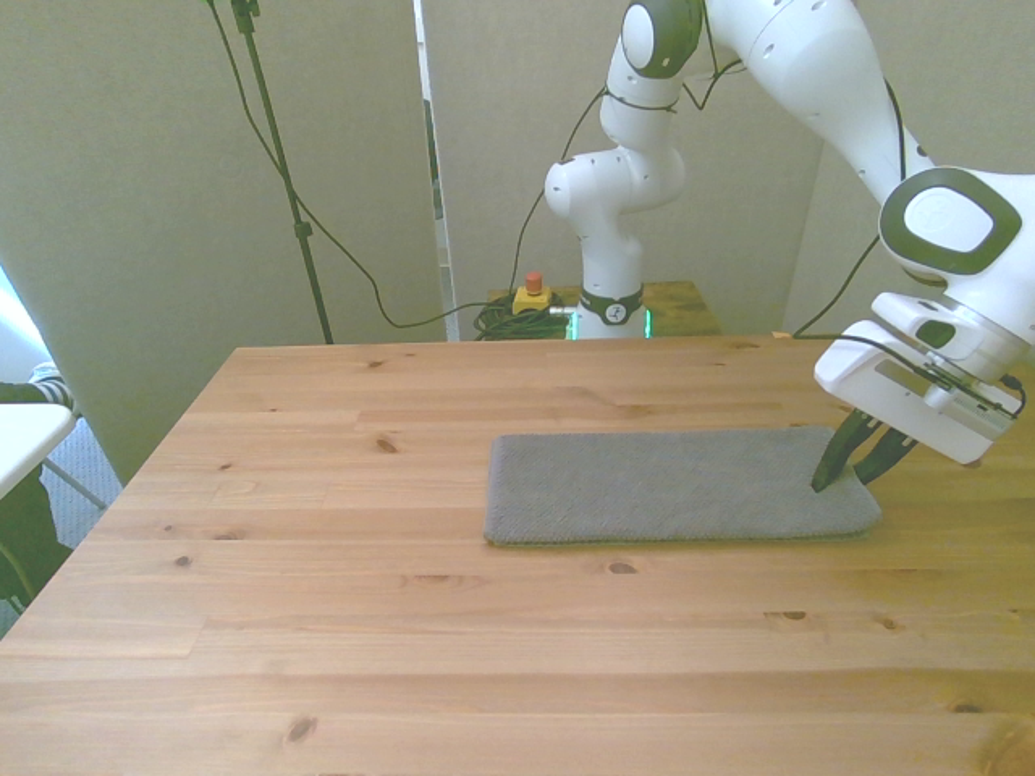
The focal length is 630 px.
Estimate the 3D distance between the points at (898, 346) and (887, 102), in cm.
29.2
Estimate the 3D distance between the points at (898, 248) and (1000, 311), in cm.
9.9
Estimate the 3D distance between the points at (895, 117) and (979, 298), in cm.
24.7
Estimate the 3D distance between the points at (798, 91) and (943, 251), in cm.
22.9
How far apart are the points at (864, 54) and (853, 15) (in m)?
0.038
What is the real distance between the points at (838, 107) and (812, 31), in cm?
8.6
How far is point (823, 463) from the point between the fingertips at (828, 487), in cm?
3.2
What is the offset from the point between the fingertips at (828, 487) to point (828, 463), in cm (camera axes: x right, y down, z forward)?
-1.0, -2.8, -2.0
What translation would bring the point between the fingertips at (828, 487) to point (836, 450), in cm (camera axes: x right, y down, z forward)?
-0.5, -4.2, -2.7
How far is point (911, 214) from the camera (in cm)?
56.9
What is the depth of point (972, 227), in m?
0.537
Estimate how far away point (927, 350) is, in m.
0.563
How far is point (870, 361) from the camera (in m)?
0.574
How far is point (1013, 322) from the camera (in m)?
0.535
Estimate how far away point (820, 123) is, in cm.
68.3
